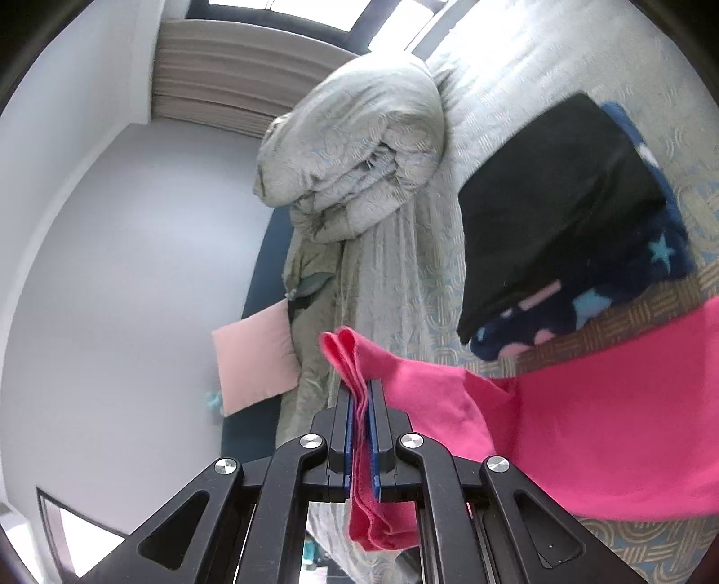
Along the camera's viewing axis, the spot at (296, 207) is 35.0 in out.
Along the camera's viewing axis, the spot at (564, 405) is 8.4 in out.
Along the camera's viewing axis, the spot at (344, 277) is 36.1 in out.
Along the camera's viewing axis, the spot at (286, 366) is 40.8 in out.
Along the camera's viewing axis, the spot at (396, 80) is 19.3 in out.
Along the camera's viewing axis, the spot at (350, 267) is 35.8 in out.
